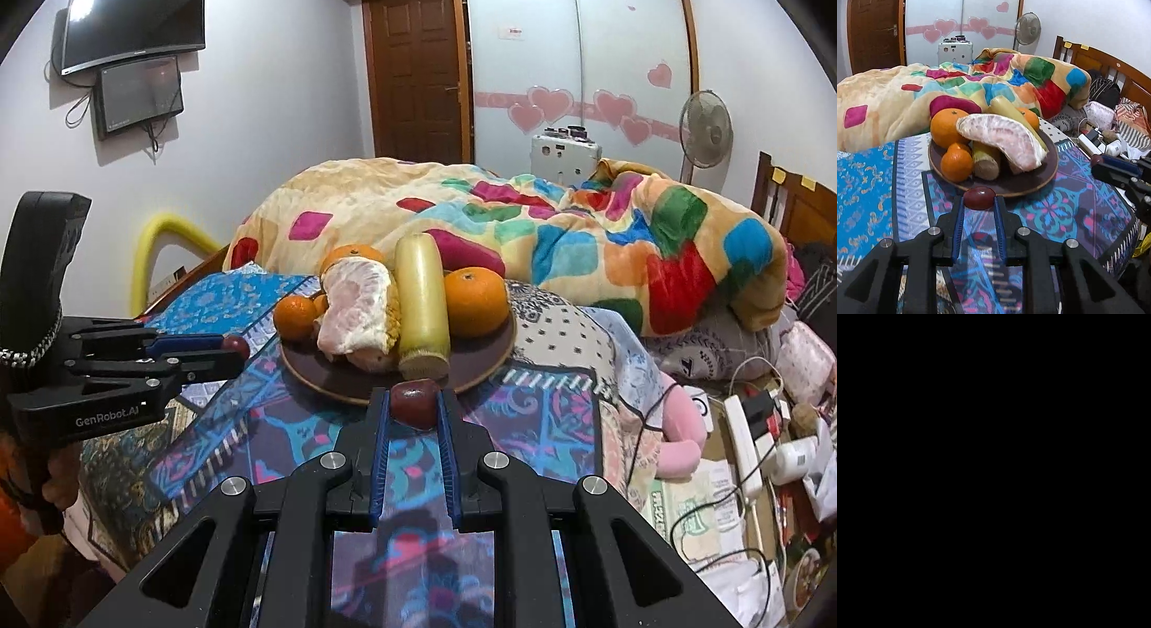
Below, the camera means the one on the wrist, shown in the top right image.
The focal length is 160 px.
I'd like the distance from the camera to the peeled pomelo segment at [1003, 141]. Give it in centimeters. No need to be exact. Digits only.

17

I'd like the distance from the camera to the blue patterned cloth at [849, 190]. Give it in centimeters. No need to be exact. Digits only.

16

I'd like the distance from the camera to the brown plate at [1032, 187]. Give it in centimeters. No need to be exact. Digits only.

18

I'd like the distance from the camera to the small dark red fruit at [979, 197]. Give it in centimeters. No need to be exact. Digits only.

12

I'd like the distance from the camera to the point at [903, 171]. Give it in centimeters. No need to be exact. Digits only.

21

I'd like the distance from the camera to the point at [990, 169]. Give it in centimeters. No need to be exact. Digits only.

19

